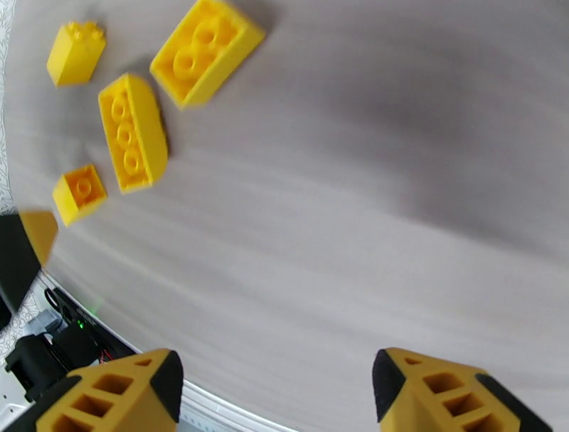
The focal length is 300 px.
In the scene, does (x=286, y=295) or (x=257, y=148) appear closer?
(x=257, y=148)

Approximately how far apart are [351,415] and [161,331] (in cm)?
18.1

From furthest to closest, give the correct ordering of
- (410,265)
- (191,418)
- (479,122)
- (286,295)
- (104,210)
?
1. (191,418)
2. (104,210)
3. (286,295)
4. (410,265)
5. (479,122)

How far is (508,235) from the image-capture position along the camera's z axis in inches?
4.33

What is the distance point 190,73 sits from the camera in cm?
11.8

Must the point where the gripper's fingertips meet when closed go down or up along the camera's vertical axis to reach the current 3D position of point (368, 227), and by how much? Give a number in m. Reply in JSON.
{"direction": "up", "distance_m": 0.045}

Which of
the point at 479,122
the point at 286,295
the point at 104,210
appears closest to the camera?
the point at 479,122

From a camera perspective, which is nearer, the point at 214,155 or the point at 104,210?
the point at 214,155

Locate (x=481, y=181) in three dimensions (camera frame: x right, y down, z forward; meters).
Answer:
(0.088, -0.016, 0.108)

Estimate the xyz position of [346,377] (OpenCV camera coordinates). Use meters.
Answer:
(0.044, 0.109, 0.181)

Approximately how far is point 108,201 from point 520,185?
0.875 feet

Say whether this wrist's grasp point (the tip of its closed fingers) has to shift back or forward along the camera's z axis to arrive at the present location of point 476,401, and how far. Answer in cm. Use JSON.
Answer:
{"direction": "back", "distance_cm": 3.8}

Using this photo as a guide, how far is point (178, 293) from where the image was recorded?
0.692 feet

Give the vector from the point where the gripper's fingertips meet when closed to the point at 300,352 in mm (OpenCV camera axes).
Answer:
(10, 40, 96)

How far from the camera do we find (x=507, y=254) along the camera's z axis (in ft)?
0.37

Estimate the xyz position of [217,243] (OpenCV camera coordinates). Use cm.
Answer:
(-3.9, 1.4, 17.6)

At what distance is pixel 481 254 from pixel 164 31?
207 mm

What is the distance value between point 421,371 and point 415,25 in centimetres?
12.7

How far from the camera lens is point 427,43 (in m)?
0.10

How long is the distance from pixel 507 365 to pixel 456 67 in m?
0.18

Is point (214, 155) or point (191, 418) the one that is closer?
point (214, 155)

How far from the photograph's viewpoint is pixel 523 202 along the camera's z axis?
102 mm

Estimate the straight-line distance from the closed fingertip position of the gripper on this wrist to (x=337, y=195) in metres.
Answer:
0.08

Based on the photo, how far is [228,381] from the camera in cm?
23.5

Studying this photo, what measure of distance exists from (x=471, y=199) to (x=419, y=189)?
25 millimetres

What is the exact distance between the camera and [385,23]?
3.90 inches

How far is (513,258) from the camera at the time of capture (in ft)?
0.37
